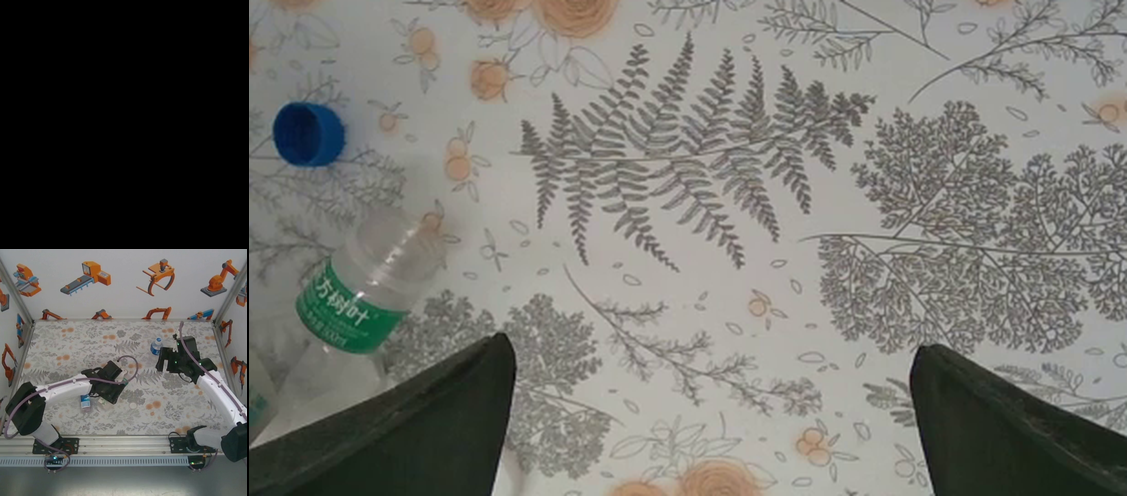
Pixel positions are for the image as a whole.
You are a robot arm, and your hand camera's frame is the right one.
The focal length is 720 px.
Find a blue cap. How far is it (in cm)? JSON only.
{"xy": [308, 131], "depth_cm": 35.0}
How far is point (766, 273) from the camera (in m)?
0.313
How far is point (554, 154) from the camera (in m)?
0.327
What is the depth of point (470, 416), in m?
0.123
